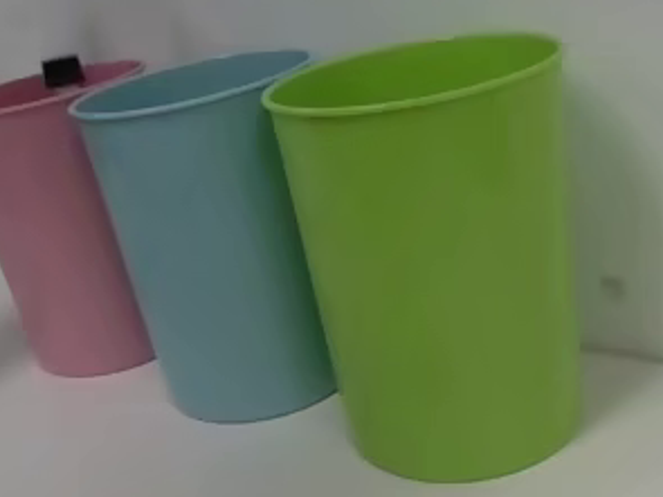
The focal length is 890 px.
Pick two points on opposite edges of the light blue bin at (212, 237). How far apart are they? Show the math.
True size ≈ 26.0 cm
Edge pixels: (190, 66), (217, 420)
Size in the image = √((217 − 190)² + (420 − 66)²) = 355 px
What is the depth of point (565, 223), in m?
0.48
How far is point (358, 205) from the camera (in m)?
0.44
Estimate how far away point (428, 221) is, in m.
0.43
